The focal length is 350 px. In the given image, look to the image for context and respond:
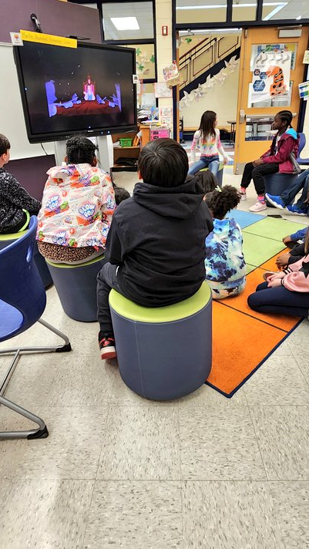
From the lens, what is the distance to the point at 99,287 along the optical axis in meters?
1.93

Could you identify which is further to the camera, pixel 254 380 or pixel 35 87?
pixel 35 87

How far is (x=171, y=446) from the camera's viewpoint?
150 centimetres

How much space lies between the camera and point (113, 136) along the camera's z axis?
6.47 meters

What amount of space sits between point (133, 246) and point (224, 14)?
569 cm

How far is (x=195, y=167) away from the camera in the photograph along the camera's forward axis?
4.21 m

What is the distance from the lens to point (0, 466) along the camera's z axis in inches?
58.0

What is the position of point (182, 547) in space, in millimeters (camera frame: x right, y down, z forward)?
(89, 858, 1187)

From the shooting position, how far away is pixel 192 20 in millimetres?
5859

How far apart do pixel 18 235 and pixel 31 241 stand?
3.05 ft

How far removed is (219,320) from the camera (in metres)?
2.25

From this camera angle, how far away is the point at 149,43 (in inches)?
230

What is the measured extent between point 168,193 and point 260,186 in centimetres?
322

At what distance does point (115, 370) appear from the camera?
1.91 metres

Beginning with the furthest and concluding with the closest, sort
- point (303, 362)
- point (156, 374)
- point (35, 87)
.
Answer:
point (35, 87), point (303, 362), point (156, 374)

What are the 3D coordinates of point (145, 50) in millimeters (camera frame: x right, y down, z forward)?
(-186, -4503, 6537)

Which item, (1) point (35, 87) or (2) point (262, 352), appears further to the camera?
(1) point (35, 87)

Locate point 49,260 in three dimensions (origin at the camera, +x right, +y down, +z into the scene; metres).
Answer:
(-0.64, -0.10, 2.13)

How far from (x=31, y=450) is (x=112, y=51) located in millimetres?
3601

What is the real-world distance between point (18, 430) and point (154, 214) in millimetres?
1137

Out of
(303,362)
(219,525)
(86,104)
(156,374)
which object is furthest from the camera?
(86,104)

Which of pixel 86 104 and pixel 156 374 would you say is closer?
pixel 156 374

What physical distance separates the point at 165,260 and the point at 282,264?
152cm
